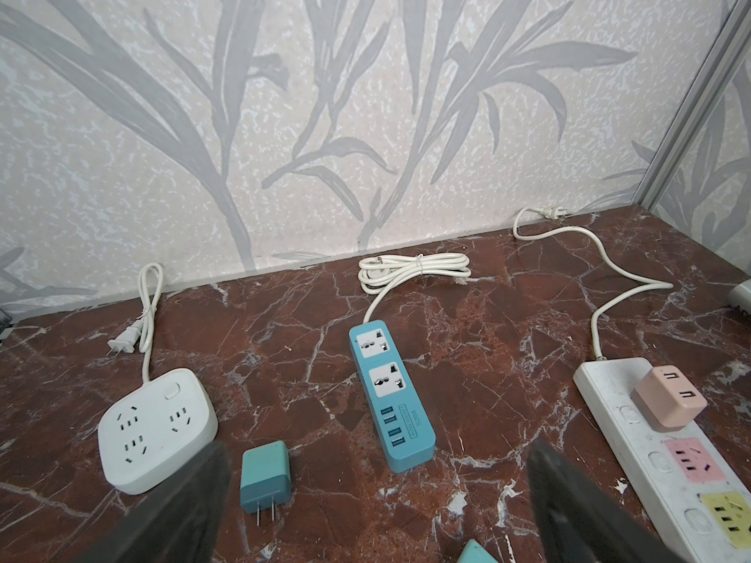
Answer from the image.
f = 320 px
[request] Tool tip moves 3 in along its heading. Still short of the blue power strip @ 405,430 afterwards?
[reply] yes
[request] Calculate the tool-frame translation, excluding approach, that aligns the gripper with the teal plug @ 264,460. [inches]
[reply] left 4.2 in and down 7.6 in
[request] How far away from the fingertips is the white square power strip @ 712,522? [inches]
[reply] about 13.5 in
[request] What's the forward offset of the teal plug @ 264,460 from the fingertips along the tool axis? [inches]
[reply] about 5.4 in
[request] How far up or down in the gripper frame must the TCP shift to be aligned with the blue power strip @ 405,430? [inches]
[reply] down 7.0 in
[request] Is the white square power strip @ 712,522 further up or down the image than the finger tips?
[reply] down
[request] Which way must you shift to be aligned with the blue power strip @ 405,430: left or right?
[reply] right
